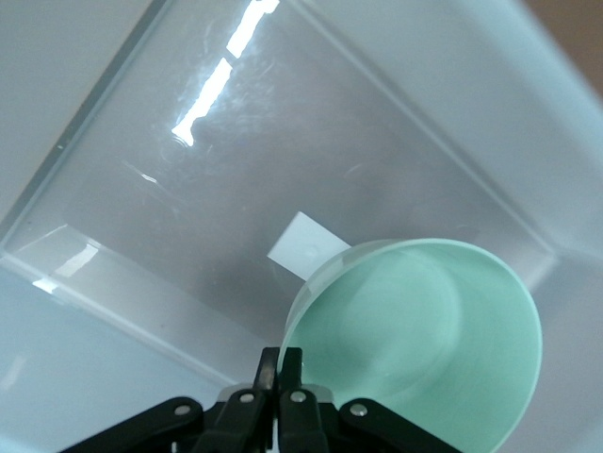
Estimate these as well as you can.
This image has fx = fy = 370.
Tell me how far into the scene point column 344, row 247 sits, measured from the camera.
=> 0.229 m
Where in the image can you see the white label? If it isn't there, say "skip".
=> column 307, row 246
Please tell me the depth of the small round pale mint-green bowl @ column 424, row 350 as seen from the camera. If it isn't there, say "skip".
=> 0.206 m
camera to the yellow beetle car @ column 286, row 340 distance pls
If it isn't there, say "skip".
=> skip
